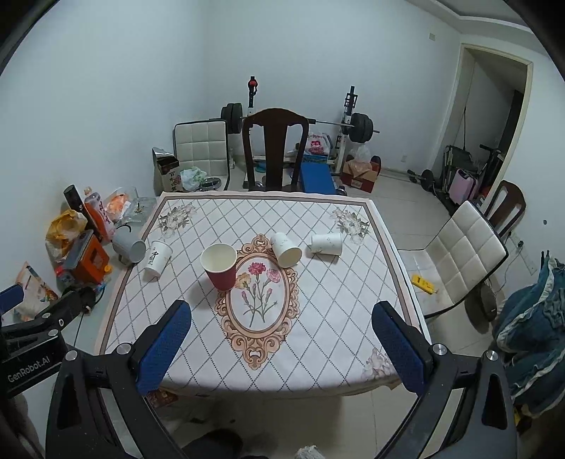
**Question:** What depth would a depth sensor at the camera report for the red paper cup, in meters? Roughly is fine. Answer in a sentence. Don't guess: give missing if it isn't shown.
**Answer:** Its depth is about 0.5 m.

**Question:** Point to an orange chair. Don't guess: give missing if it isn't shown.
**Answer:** missing

**Question:** Estimate how far from the lens the spot at pixel <322, 86> is. Answer in meters. Roughly is fine. Tell me briefly.
**Answer:** Around 1.8 m.

**Question:** Where in the image do you see the patterned table, and how far from the camera (in meters)? Don't guess: give missing if it isn't shown.
**Answer:** <317, 335>, 0.5 m

**Question:** Estimate the camera's range to the spot at pixel <342, 115>. Answer in meters. Roughly is fine. Answer in a sentence.
**Answer:** Its depth is about 2.1 m.

**Question:** Locate a dark wooden chair and estimate the distance from the camera (meters). Don't guess: give missing if it isn't shown.
**Answer:** <275, 148>, 1.3 m

